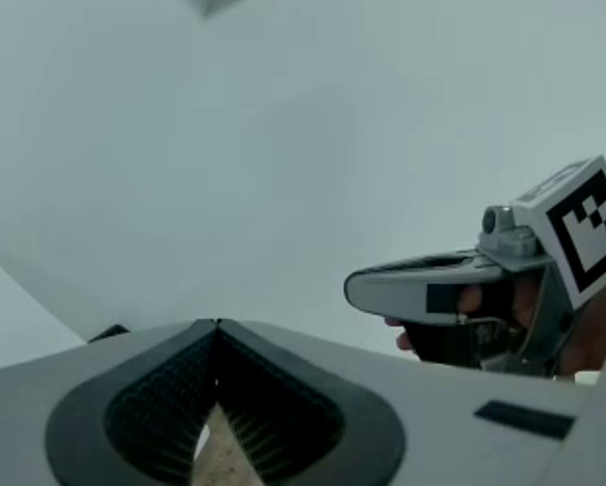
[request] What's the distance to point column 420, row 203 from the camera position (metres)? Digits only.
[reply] 0.987
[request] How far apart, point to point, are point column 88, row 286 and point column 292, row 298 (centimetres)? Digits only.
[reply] 74.8
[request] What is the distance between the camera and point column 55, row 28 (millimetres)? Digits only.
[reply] 358
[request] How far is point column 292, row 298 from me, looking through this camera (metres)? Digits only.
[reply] 1.093
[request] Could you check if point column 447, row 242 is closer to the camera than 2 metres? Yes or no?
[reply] Yes
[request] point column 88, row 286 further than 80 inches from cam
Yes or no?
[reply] No
